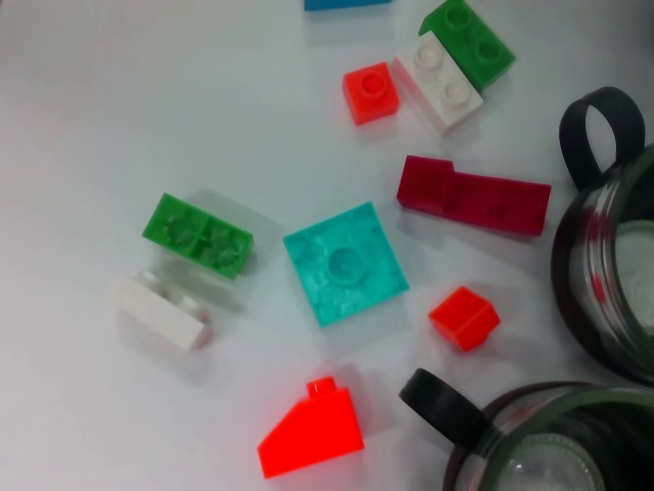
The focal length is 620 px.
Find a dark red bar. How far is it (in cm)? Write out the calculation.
Location: (472, 193)
Edge pixels: (400, 179), (544, 213)
Apparent span = sqrt((544 - 400)^2 + (213 - 179)^2) = 148 px
Real span: about 4.8 cm
Depth = focal length * real span / apparent span = 620 * 4.8 / 148 = 20.1 cm
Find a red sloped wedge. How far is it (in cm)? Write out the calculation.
Location: (312, 431)
Edge pixels: (264, 438), (354, 410)
Apparent span = sqrt((354 - 264)^2 + (438 - 410)^2) = 94 px
Real span: about 2.8 cm
Depth = focal length * real span / apparent span = 620 * 2.8 / 94 = 18.5 cm
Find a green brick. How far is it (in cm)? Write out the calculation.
Location: (196, 234)
Edge pixels: (153, 214), (246, 259)
Apparent span = sqrt((246 - 153)^2 + (259 - 214)^2) = 103 px
Real span: about 3.3 cm
Depth = focal length * real span / apparent span = 620 * 3.3 / 103 = 19.9 cm
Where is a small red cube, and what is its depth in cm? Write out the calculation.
Location: (465, 316)
Edge pixels: (445, 339), (485, 299)
Apparent span = sqrt((485 - 445)^2 + (339 - 299)^2) = 57 px
Real span: about 1.8 cm
Depth = focal length * real span / apparent span = 620 * 1.8 / 57 = 19.6 cm
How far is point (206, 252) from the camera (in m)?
0.196
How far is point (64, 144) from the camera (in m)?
0.208
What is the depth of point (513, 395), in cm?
19.1
